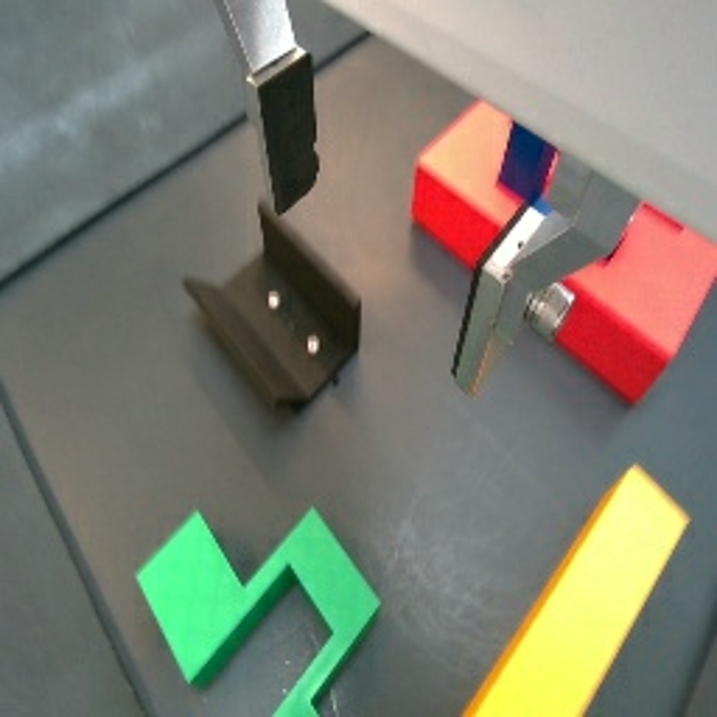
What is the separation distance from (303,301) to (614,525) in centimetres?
26.0

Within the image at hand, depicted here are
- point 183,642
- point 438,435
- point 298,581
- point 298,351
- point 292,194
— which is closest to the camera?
point 292,194

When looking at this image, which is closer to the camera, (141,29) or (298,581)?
(298,581)

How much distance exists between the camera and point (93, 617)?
26.9cm

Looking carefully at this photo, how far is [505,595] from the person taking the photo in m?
0.283

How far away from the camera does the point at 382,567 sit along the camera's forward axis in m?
0.292

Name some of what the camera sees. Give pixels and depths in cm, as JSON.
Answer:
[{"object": "fixture", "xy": [284, 323], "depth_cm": 37.2}]

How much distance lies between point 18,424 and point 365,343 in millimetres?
279

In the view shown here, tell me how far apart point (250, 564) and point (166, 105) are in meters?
0.372

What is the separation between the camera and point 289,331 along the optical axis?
36.8 cm

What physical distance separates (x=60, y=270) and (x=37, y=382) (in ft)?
0.312

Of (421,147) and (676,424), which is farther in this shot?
(421,147)

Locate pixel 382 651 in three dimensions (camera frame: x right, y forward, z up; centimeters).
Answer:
(2.0, 27.0, -13.7)

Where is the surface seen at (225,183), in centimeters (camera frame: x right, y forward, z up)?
(-13.2, 45.8, 13.8)

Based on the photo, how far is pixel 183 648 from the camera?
0.245 metres

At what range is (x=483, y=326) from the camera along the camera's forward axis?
0.121m

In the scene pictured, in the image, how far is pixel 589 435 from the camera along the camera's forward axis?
1.088ft

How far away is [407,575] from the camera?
289 millimetres
